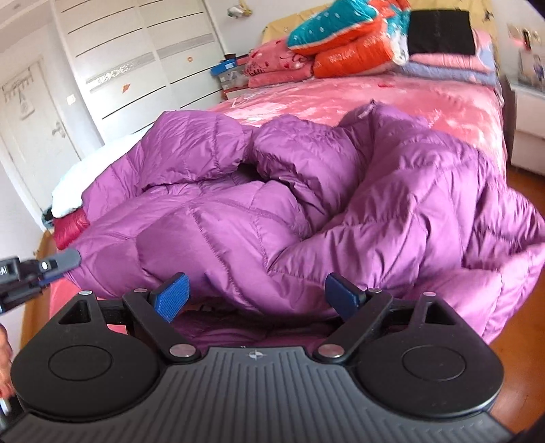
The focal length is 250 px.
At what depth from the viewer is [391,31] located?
0.808 m

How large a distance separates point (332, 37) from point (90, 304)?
4.376ft

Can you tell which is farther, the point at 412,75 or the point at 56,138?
the point at 56,138

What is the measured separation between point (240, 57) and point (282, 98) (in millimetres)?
1550

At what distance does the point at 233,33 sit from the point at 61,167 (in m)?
2.230

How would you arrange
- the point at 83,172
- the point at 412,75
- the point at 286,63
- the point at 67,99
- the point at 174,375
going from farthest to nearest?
the point at 67,99, the point at 286,63, the point at 412,75, the point at 83,172, the point at 174,375

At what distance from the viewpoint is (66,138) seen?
6.335 feet

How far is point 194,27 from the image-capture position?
2009 mm

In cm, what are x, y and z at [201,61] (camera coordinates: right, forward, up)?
(-66.5, 220.6, 168.3)

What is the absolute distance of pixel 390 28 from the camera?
806 mm

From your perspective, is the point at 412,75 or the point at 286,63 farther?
the point at 286,63

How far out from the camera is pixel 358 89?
35.92 inches

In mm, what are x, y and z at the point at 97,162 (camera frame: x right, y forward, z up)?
(-450, 565, 165)

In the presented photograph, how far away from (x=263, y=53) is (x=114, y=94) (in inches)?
55.66

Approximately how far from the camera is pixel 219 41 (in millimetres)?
2191

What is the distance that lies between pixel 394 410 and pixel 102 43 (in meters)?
2.737

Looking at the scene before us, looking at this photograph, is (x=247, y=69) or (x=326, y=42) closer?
(x=326, y=42)

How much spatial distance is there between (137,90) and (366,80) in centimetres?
200.8

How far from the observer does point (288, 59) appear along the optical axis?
1.289m

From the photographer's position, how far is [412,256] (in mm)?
151

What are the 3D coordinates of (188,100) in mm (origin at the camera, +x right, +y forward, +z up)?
(-777, 2283, 1240)

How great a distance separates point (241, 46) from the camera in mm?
2060

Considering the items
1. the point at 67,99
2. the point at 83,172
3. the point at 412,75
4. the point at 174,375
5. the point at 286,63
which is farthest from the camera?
the point at 67,99
